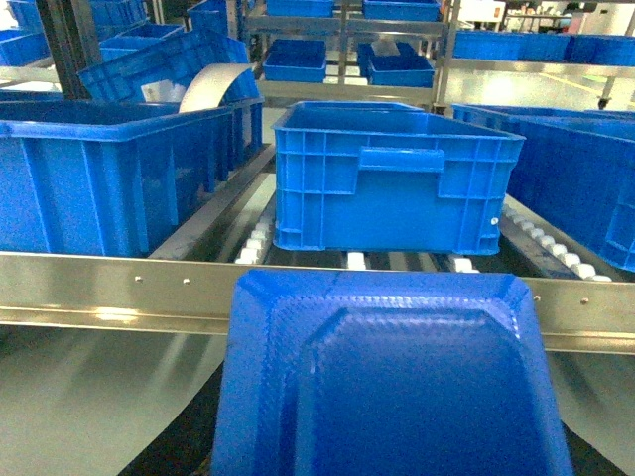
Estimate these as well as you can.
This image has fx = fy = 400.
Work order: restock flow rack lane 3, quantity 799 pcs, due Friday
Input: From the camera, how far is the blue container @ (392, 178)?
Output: approximately 487 millimeters
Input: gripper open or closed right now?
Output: I can't tell, since no fingers or jaws are clearly visible.
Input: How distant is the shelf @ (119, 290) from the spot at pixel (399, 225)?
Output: approximately 343 millimeters
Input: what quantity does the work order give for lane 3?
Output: The work order gives 799 pcs.
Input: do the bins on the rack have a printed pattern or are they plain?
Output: They're plain, in a solid blue.
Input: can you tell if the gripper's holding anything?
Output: not clear from this view
